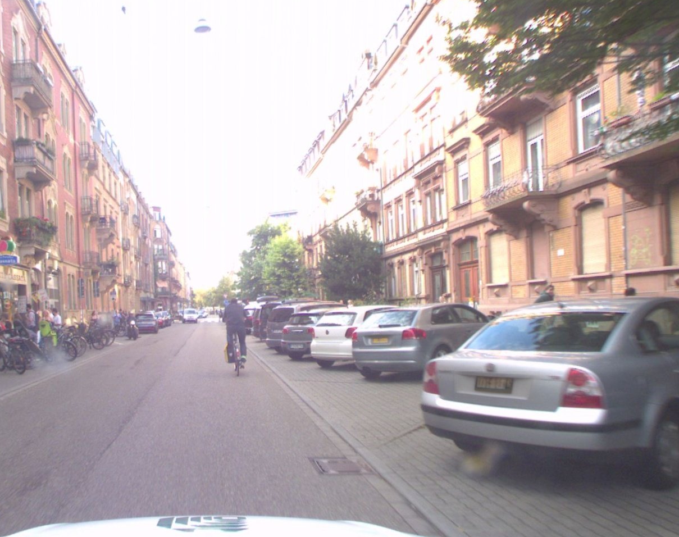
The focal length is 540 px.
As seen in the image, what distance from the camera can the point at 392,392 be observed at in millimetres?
9314

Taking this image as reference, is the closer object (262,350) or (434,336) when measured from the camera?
(434,336)

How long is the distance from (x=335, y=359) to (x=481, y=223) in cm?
1464

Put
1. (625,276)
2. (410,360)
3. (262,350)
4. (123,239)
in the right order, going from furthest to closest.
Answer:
1. (123,239)
2. (262,350)
3. (625,276)
4. (410,360)

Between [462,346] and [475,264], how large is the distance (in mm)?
22141

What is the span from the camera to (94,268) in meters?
32.9

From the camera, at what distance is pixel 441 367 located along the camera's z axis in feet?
17.1

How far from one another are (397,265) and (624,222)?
18656mm

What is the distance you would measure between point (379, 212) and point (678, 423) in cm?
3387

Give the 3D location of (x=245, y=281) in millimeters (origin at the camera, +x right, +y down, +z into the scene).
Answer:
(-11873, 1578, 66239)

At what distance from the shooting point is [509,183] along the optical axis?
23894 mm

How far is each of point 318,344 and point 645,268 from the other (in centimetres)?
931

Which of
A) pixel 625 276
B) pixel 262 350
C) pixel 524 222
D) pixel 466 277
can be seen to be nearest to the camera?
pixel 625 276

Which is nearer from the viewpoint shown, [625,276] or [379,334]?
[379,334]

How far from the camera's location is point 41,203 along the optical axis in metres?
24.6

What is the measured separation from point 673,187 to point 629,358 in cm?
1345

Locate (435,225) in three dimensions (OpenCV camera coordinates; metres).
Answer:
(4.40, -2.07, 30.35)

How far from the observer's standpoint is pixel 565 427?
4453mm

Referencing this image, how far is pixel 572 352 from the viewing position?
16.3 ft

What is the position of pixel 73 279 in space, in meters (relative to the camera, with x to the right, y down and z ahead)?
(-15.95, 0.55, 29.96)

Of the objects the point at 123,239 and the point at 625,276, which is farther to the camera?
the point at 123,239

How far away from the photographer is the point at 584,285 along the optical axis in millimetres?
19862

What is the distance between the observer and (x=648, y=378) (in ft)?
16.0
